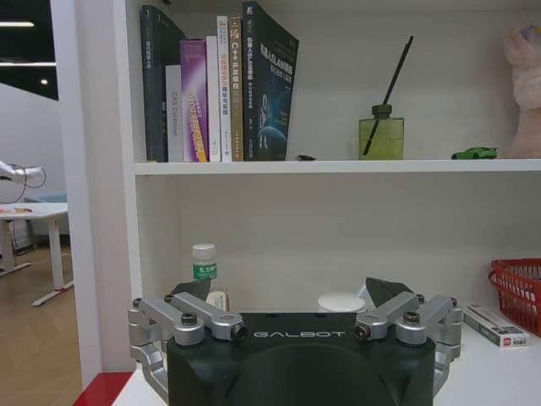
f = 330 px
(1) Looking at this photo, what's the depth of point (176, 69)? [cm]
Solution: approximately 56.9 centimetres
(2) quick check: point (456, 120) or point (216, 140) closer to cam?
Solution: point (216, 140)
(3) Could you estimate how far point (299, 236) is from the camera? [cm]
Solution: approximately 77.8 centimetres
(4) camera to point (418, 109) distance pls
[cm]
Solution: approximately 74.6 centimetres
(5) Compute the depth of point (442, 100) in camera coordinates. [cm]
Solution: approximately 74.3 centimetres
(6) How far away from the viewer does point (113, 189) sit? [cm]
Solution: approximately 77.2 centimetres
